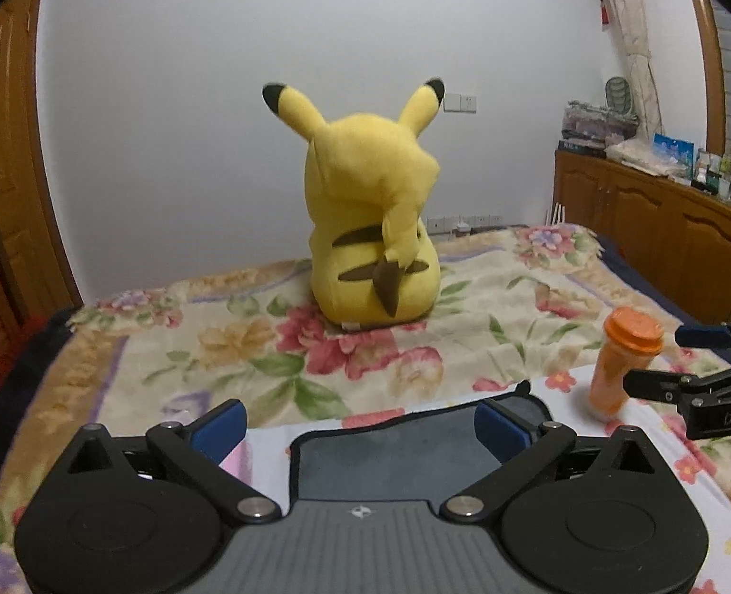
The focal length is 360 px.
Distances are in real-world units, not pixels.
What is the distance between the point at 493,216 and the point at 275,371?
153.4cm

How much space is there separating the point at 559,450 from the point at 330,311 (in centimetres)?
54.2

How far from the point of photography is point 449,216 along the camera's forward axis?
1672mm

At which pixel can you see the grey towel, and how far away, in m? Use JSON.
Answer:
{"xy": [398, 460], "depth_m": 0.334}

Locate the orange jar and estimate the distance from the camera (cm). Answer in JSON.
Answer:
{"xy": [619, 365], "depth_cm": 32.2}

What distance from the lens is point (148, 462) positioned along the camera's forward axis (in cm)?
8.0

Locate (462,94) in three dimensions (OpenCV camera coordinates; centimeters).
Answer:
(44.3, -93.8, 139.9)

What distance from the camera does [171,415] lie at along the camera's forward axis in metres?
0.433

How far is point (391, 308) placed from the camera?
1.861ft

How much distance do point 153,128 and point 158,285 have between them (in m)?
0.736

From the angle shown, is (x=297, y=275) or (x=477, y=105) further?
(x=477, y=105)

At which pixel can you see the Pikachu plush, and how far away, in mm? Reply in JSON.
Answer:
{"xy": [372, 234], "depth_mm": 556}

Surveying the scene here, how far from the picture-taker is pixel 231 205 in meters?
1.414

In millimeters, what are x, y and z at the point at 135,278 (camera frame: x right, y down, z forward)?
(-1100, -106, 1442)

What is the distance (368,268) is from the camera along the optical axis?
0.553 meters

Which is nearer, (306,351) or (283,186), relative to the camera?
(306,351)

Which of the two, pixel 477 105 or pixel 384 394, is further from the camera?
pixel 477 105

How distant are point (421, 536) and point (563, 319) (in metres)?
0.660

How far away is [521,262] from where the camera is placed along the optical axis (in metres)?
0.809

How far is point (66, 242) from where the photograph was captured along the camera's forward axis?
125.3 cm
